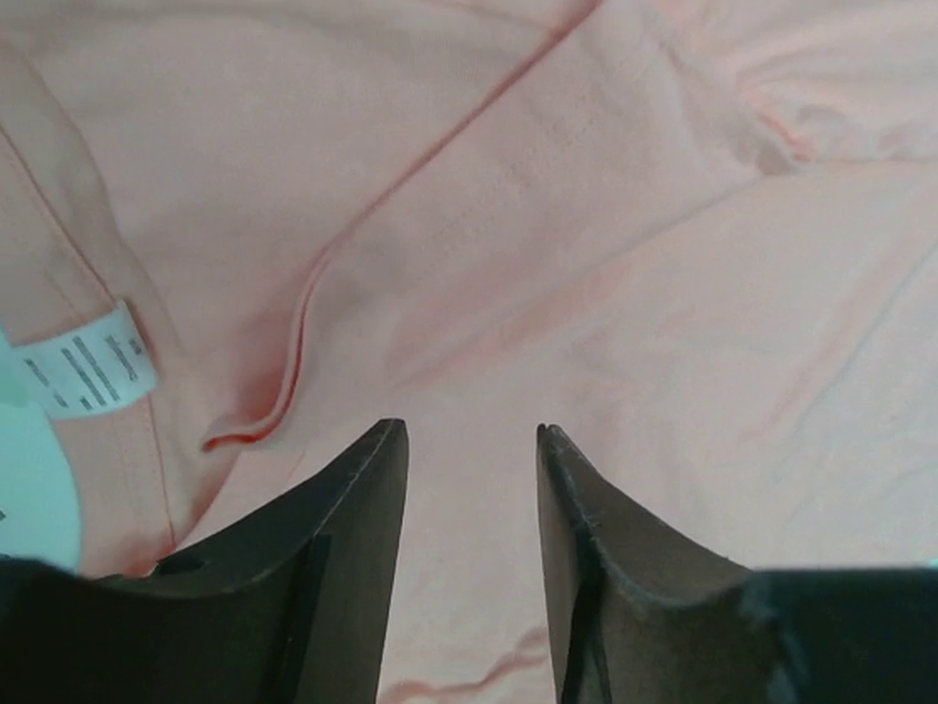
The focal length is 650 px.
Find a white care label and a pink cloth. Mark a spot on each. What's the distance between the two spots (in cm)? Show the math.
White care label: pixel (93, 370), depth ≈ 17.5 cm
Pink cloth: pixel (692, 213), depth ≈ 22.0 cm
Difference across the image ≈ 18.2 cm
Depth difference = 22.0 - 17.5 = 4.5 cm
Total distance = sqrt(difference across the image^2 + depth difference^2) = sqrt(18.2^2 + 4.5^2) = 18.7 cm
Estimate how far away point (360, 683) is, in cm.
9.9
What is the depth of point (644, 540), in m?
0.08
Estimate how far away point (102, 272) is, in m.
0.17
